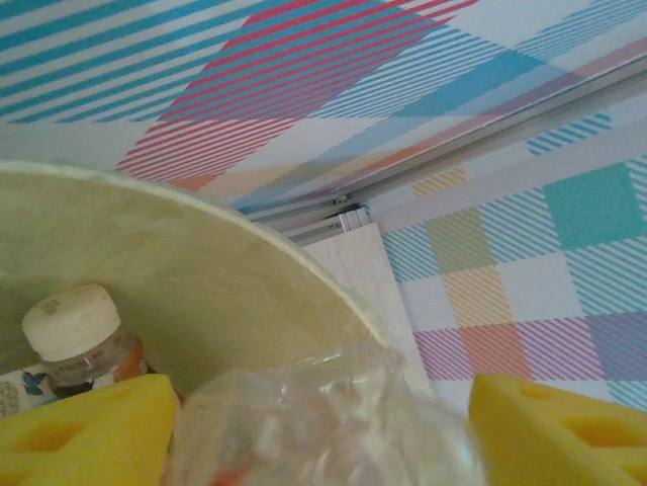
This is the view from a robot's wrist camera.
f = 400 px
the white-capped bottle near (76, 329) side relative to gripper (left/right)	left
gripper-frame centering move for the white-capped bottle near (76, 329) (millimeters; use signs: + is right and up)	[-92, -22]
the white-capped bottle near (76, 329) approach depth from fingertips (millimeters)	51
